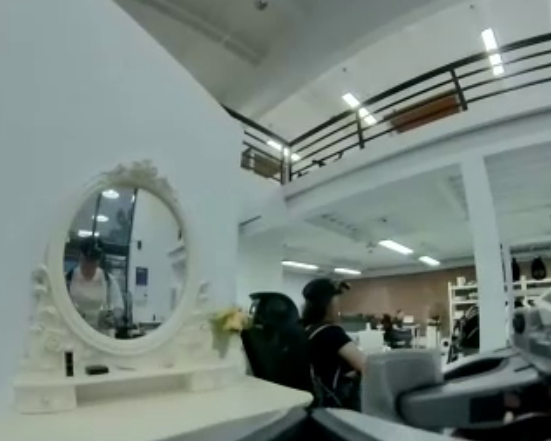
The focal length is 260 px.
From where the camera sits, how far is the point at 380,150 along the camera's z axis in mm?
2865

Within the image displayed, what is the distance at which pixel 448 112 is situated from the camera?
2.575m

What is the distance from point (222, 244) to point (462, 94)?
304.6cm

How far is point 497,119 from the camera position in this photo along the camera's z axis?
191.3cm

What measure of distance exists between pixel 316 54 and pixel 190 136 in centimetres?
392.9

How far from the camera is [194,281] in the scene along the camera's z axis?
1.051m

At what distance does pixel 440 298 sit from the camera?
18.245ft

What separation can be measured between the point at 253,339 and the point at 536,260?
2815mm

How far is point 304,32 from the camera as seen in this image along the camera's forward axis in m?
4.152

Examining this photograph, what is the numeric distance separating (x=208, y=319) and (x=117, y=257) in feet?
1.422

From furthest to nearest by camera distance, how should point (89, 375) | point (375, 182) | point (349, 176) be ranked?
point (349, 176) > point (375, 182) > point (89, 375)

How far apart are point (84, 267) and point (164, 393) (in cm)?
51.9

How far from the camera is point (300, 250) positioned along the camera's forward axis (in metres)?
5.631

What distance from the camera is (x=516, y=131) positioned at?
1.793m

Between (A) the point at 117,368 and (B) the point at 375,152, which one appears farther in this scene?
(B) the point at 375,152

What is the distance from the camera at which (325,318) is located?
1.454 metres

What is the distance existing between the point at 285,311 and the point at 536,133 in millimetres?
2573

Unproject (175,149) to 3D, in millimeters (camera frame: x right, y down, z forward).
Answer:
(-447, -326, 1176)

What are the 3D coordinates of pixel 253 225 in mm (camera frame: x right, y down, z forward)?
(-362, 82, 4395)

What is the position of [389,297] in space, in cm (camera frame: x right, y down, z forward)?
(278.8, 182.4, 580.8)

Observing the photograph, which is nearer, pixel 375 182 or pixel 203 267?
pixel 203 267

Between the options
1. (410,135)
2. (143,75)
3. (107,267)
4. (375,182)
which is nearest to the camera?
(107,267)

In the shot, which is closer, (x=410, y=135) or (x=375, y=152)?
(x=410, y=135)
